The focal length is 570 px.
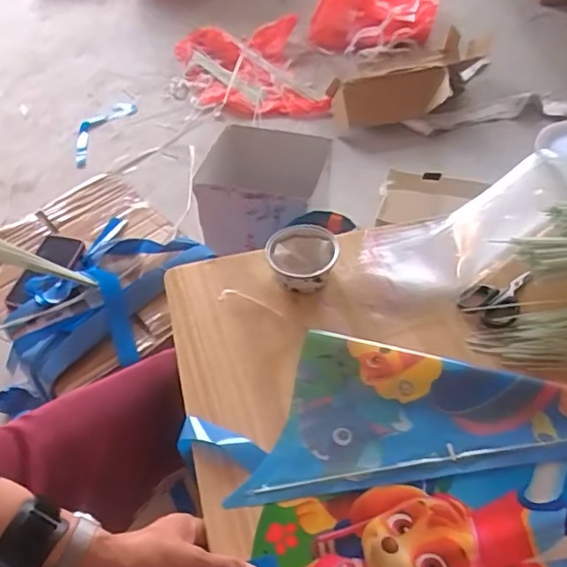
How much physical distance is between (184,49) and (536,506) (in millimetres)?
2035

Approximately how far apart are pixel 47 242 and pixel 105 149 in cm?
84.8

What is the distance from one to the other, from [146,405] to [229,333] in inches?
5.13

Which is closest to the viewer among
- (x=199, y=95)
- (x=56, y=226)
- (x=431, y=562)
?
(x=431, y=562)

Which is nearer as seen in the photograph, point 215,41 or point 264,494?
point 264,494

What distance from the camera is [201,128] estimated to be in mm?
1872

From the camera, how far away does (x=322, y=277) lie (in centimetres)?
66.9

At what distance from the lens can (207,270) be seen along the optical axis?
0.707 m

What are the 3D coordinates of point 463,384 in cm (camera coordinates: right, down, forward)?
(18.2, 10.6, 58.0)

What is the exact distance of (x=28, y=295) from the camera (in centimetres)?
94.2

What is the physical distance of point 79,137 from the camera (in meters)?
1.860

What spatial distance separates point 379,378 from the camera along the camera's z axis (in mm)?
588

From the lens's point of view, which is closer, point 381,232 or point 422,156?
point 381,232

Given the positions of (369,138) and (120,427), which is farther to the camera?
(369,138)

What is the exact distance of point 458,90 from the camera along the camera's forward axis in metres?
1.874

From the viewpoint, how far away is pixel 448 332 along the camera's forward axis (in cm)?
63.9

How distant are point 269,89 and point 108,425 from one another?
1564mm

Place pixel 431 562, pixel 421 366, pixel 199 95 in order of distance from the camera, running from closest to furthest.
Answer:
pixel 431 562, pixel 421 366, pixel 199 95

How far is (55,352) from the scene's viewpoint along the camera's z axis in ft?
2.954

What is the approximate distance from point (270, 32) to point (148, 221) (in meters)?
1.283

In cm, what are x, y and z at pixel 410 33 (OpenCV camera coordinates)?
(41.1, -80.9, 206.6)

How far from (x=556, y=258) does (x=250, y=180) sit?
948mm

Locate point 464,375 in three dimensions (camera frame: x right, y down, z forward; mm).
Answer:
(184, 98, 586)
